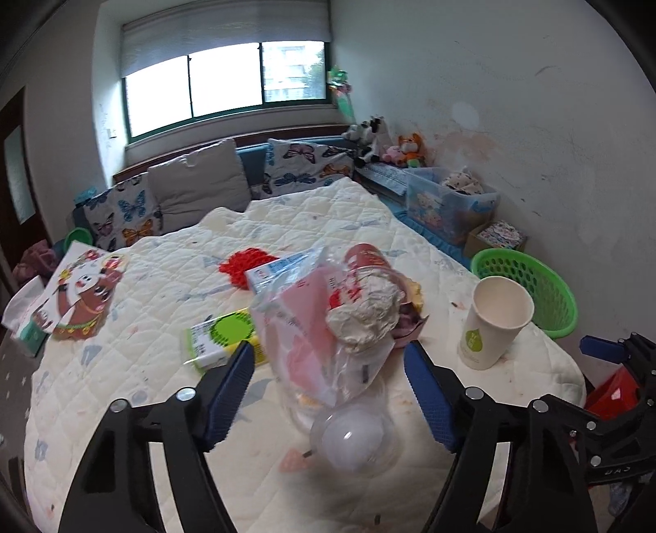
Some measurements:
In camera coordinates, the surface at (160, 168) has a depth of 118.5 cm.
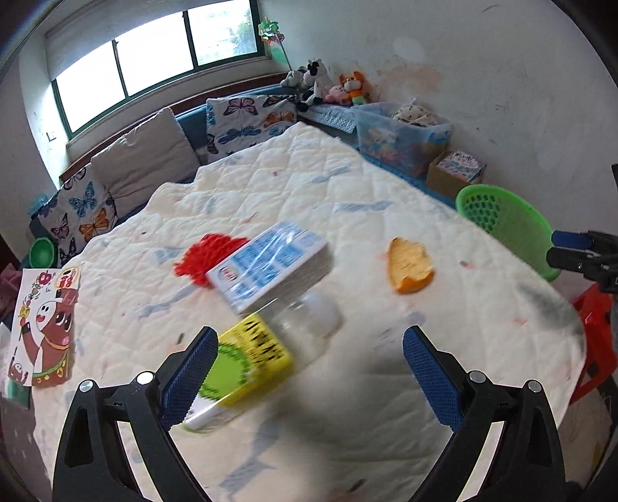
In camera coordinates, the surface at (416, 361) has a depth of 9.3 cm.
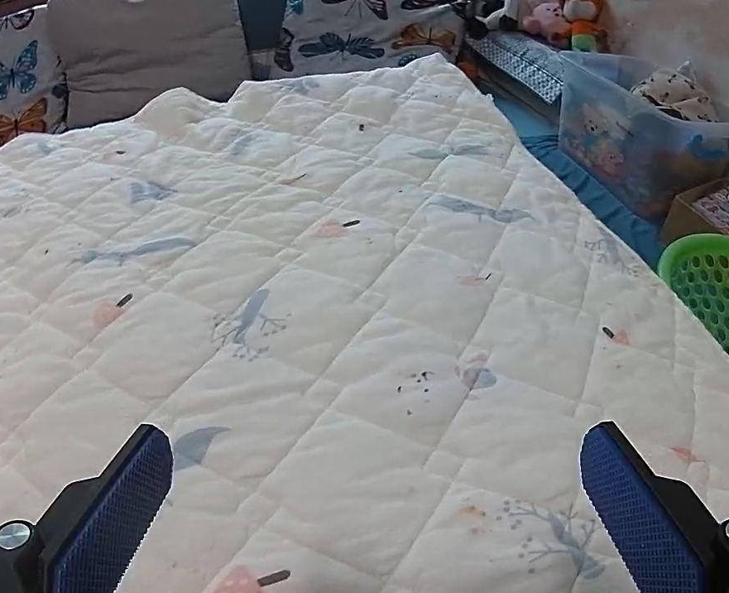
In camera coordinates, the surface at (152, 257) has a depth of 35.9 cm.
